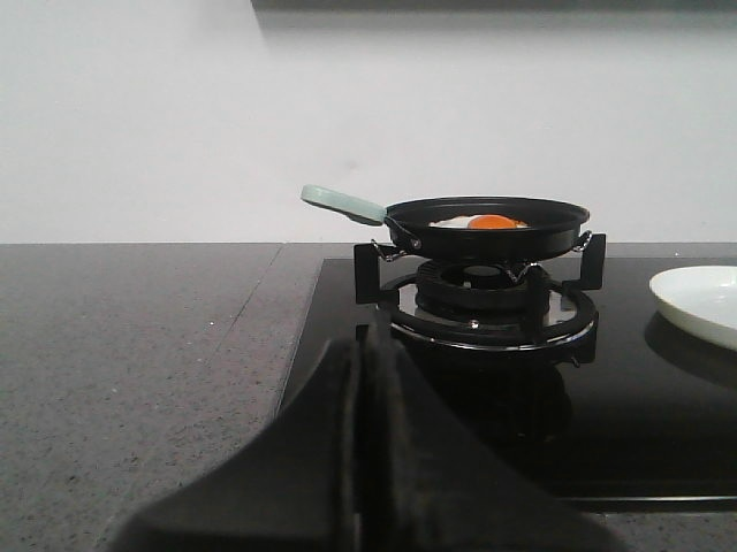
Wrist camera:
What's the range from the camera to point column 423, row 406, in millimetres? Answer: 90 millimetres
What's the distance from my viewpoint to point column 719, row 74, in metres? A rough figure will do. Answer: 0.69 metres
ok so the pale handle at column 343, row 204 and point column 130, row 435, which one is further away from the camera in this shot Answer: the pale handle at column 343, row 204
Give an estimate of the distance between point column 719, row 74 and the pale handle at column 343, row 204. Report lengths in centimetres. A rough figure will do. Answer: 57 centimetres
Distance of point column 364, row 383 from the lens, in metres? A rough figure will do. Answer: 0.11 metres
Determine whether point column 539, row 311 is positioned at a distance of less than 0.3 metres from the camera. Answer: no
